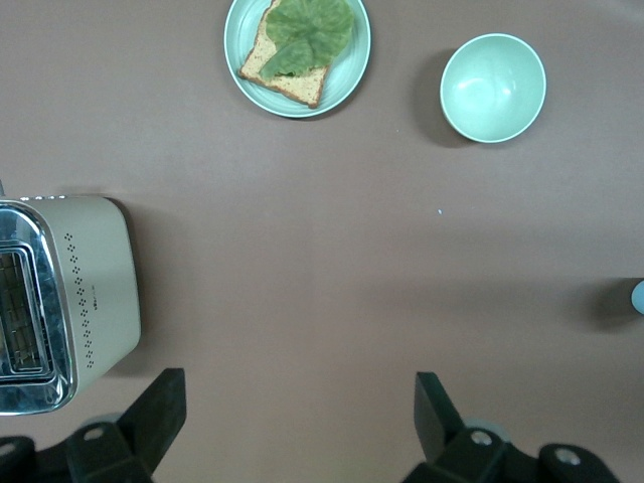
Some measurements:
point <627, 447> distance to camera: 62.5 centimeters
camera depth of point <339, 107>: 56.0 centimeters
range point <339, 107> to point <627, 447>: 70.4 centimeters
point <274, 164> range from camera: 57.5 centimeters
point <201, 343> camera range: 62.0 centimeters
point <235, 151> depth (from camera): 57.3 centimeters
